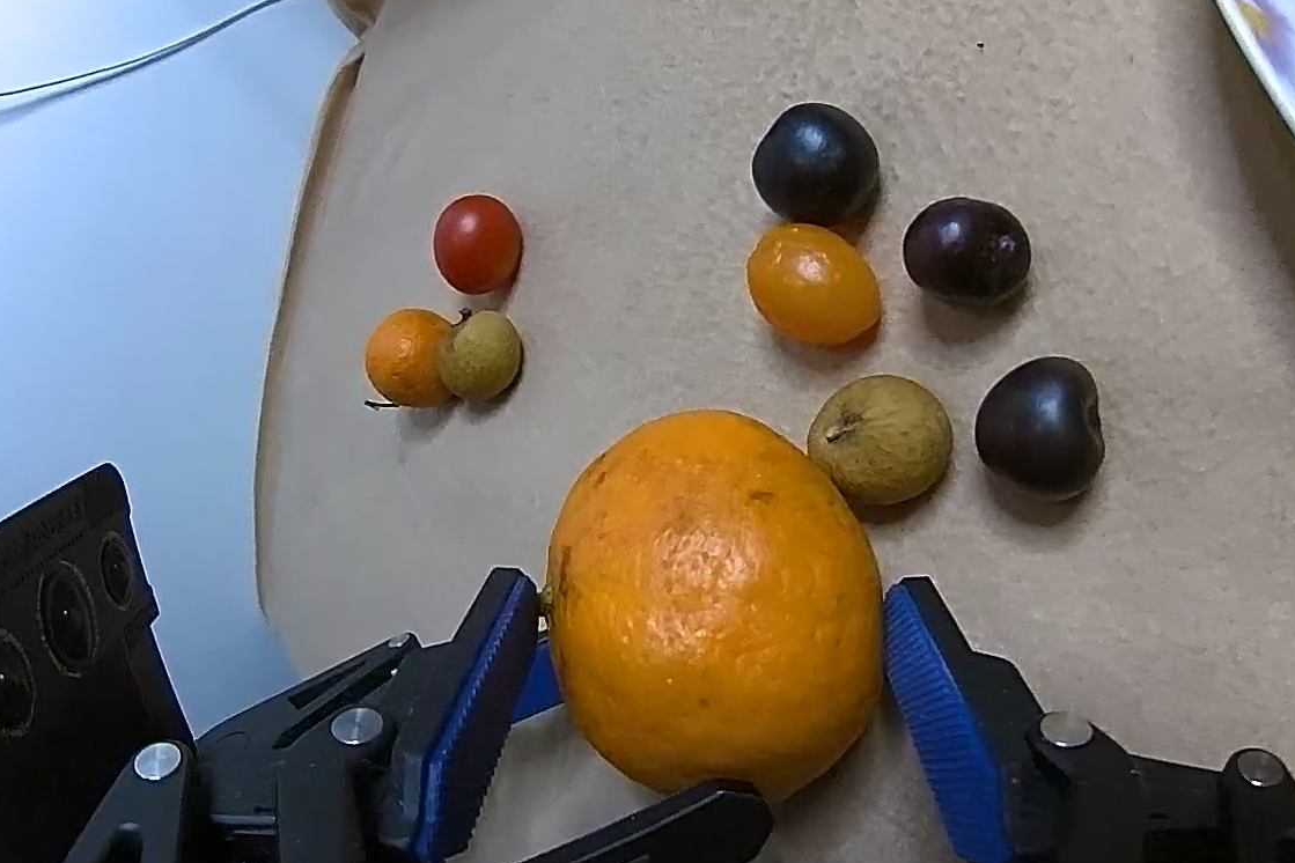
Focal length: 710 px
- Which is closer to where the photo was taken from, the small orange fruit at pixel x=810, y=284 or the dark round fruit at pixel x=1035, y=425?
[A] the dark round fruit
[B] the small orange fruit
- [A] the dark round fruit
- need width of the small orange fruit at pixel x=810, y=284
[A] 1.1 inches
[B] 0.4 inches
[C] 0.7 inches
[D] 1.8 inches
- [A] 1.1 inches
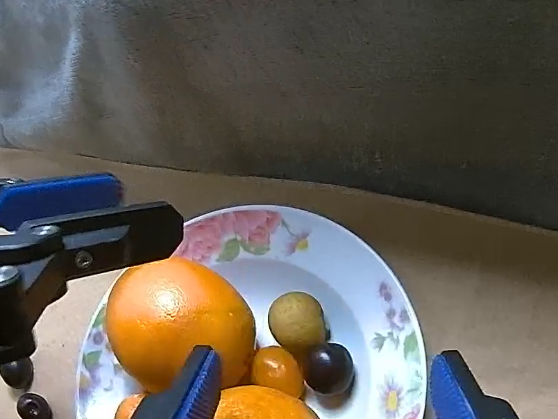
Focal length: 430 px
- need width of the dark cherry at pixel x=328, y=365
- 0.9 inches
